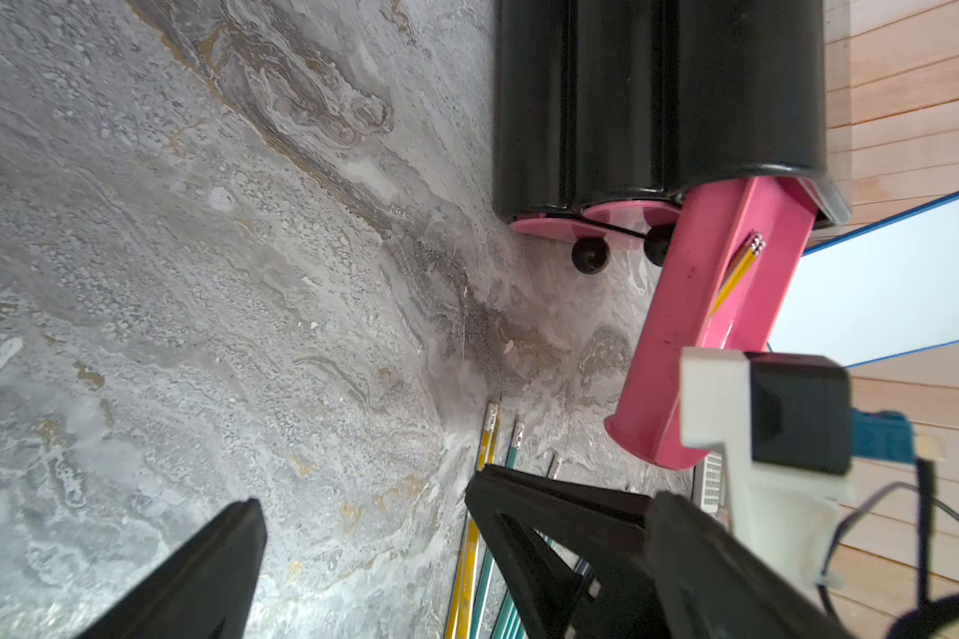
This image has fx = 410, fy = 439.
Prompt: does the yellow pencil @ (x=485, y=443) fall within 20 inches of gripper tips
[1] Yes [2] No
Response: [1] Yes

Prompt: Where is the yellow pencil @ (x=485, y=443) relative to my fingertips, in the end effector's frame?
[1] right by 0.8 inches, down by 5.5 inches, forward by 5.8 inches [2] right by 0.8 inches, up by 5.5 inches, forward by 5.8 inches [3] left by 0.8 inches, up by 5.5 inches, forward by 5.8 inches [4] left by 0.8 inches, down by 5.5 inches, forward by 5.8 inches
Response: [1] right by 0.8 inches, down by 5.5 inches, forward by 5.8 inches

